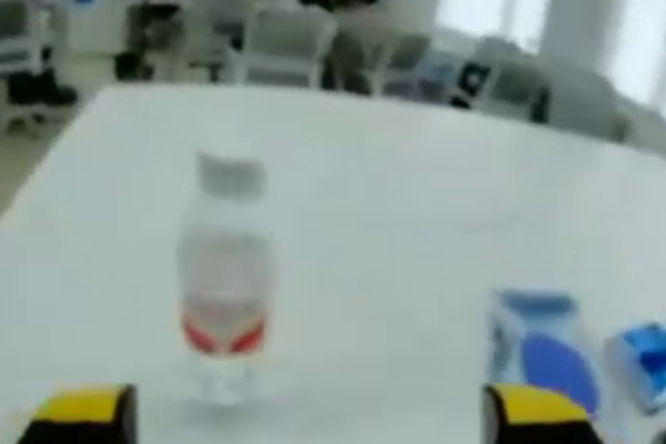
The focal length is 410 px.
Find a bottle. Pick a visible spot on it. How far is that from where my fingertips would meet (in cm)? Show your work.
Where the fingertips would meet: at (300, 379), depth: about 12.4 cm
Bottle: at (224, 244), depth: about 18.7 cm
Ahead = object depth - fingertip depth = 18.7 - 12.4 = 6.3 cm
Right of the fingertips: about -3.6 cm
Down from the fingertips: about -4.0 cm
Distance = sqrt(ahead^2 + right^2 + down^2) = sqrt(6.3^2 + (-3.6)^2 + (-4.0)^2) = 8.3 cm
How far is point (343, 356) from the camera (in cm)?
30.6
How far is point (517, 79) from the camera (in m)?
2.046
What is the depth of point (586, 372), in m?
0.292
